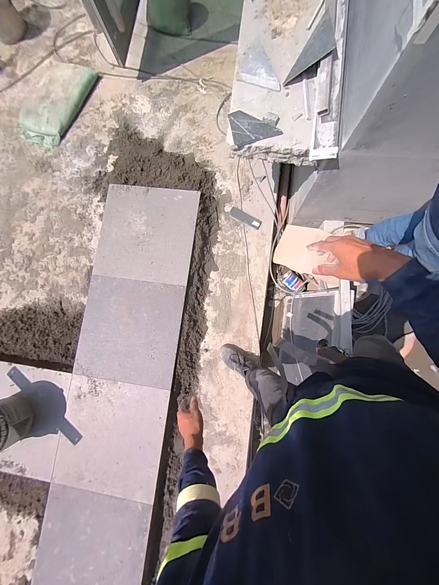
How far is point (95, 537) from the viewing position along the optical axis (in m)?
1.30

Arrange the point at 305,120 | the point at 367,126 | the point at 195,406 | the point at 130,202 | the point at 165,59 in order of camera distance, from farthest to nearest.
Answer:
the point at 165,59, the point at 130,202, the point at 305,120, the point at 367,126, the point at 195,406

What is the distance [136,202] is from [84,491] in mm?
1762

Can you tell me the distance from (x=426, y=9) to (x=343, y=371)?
75.3cm

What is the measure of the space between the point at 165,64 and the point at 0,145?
148.5 cm

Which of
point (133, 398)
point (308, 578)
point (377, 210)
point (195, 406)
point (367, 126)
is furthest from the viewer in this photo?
point (133, 398)

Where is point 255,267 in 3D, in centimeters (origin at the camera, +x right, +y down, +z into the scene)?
(23.4, -16.0, 143.8)

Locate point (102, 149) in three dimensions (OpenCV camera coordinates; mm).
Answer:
(-892, -1089, 1697)

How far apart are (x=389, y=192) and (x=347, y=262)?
0.91m

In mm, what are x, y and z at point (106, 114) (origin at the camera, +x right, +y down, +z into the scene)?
(-878, -1382, 1728)

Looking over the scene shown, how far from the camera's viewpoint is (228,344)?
4.426 feet

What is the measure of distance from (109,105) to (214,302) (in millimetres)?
1754

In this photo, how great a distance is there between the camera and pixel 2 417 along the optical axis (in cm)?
117.0

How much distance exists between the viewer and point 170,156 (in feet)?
5.14

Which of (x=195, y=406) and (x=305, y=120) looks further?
(x=305, y=120)

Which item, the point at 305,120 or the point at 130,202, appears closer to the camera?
the point at 305,120

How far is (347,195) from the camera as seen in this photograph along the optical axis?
1097 mm

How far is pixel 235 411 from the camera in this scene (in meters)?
1.36

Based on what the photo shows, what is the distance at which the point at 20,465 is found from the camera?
1.34 metres

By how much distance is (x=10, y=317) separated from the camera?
1.52 meters

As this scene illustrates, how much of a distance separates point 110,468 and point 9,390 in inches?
31.07

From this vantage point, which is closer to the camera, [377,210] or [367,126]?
[367,126]

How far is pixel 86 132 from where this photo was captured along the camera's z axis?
172.4 cm
